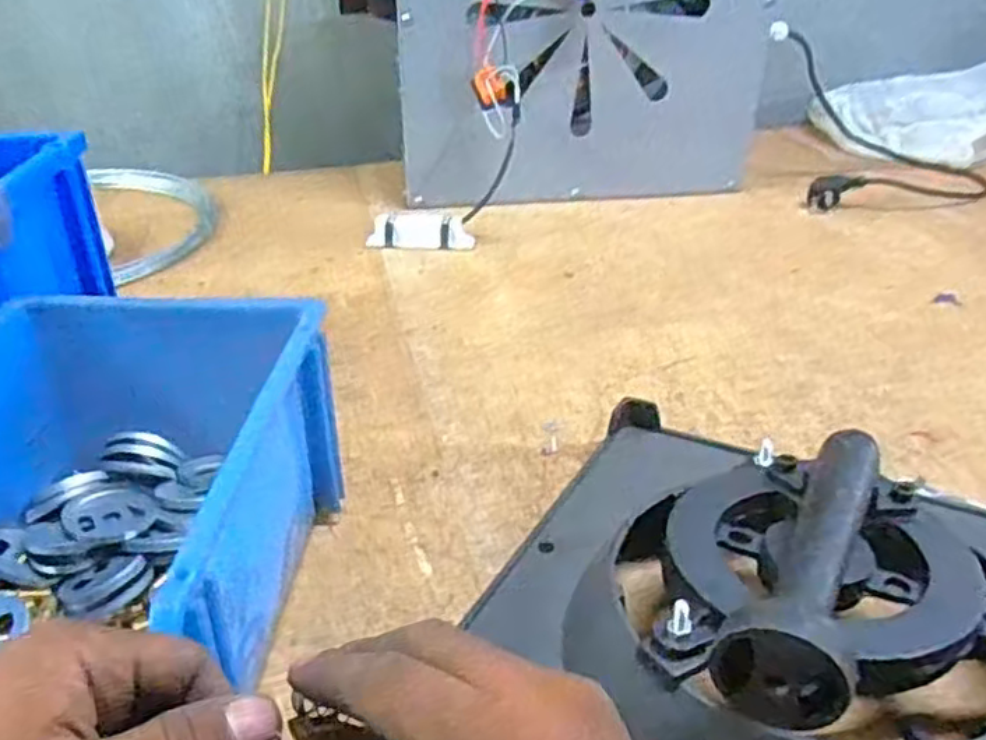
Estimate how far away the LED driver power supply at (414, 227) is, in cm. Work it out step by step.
Edges: (367, 236), (475, 238)
Physical size: about 11.5 cm
Apparent size = sqrt((475 - 367)^2 + (238 - 236)^2) = 108 px
Focal length: about 860 px
Depth = focal length * physical size / apparent size = 860 * 11.5 / 108 = 91.6 cm
